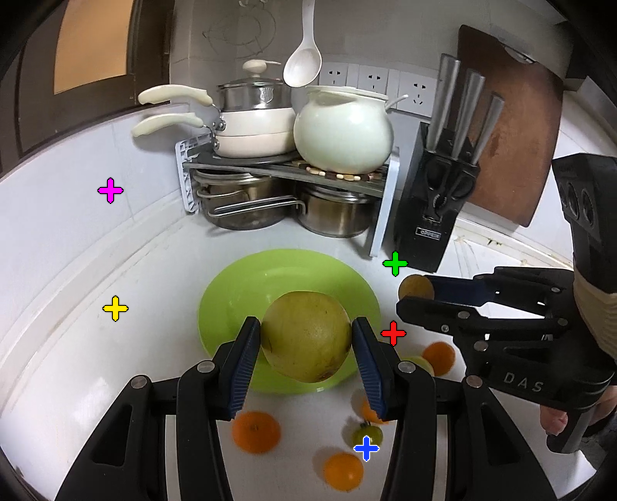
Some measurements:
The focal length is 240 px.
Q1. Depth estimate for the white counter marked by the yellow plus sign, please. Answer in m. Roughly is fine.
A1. 0.27

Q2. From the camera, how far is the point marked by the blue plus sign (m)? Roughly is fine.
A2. 0.15

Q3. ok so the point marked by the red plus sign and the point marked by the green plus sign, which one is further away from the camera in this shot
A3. point marked by the green plus sign

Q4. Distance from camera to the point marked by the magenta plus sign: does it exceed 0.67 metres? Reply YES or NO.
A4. NO

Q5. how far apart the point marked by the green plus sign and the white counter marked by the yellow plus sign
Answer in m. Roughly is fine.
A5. 0.46

